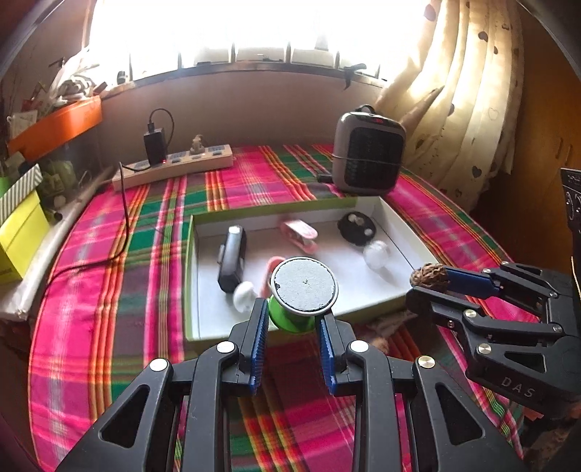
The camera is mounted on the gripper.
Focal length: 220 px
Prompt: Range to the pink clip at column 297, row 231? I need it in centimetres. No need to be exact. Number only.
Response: 23

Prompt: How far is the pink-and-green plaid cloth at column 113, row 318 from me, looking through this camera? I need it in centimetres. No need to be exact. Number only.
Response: 16

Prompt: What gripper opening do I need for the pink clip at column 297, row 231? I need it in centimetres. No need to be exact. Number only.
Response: 3

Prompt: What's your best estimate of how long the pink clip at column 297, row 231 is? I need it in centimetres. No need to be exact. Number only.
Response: 4

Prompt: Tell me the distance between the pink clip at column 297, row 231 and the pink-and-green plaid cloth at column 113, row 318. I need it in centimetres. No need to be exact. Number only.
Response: 21

